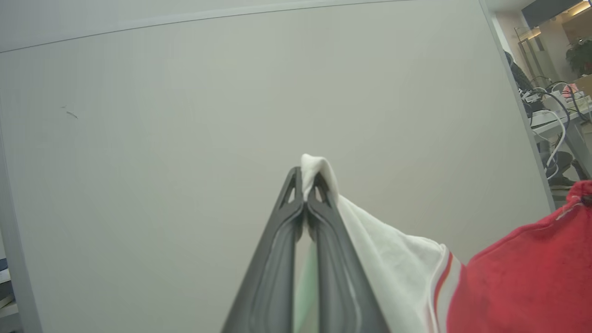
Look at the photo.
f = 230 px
Give the 3D distance separating the surface at (x=434, y=52) and the plain pale wall at (x=185, y=139).
[a] 62 cm
[b] 30 cm
Answer:
a
Looking at this photo, what's the depth of the surface at (x=81, y=124)?
[a] 45 cm
[b] 26 cm
[c] 15 cm
Answer:
a
which one closer to camera, the surface at (x=521, y=146) or the surface at (x=175, y=254)?
[a] the surface at (x=175, y=254)
[b] the surface at (x=521, y=146)
Answer:
a
Which sits in front relative to the camera, the surface at (x=294, y=31) or the plain pale wall at (x=185, y=139)?
[a] the plain pale wall at (x=185, y=139)
[b] the surface at (x=294, y=31)
Answer:
a
How far from the camera would you say the surface at (x=66, y=116) is?
[a] 66 cm
[b] 31 cm
[c] 45 cm
Answer:
c
Along the viewing direction, how far away is the surface at (x=447, y=34)?
[a] 80 cm
[b] 56 cm
Answer:
b
